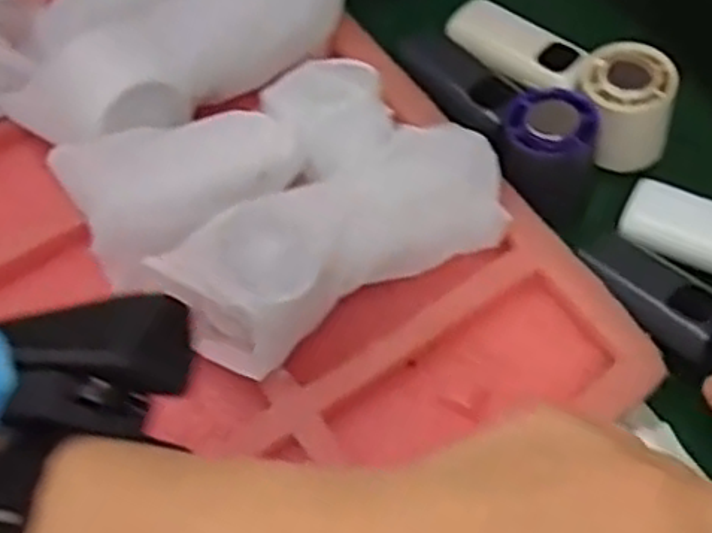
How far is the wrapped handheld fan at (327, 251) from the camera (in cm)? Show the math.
Edge pixels: (192, 329), (495, 156)
True span ≈ 17.6 cm
Span in pixels = √((495 − 192)² + (329 − 156)²) = 349 px
Focal length ≈ 880 px
Depth = focal length × true span ÷ span in pixels = 880 × 17.6 ÷ 349 = 44.4 cm
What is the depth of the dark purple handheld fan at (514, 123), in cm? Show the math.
Edge pixels: (411, 35), (582, 216)
True span ≈ 15.5 cm
Span in pixels = √((582 − 411)² + (216 − 35)²) = 249 px
Depth = focal length × true span ÷ span in pixels = 880 × 15.5 ÷ 249 = 54.8 cm
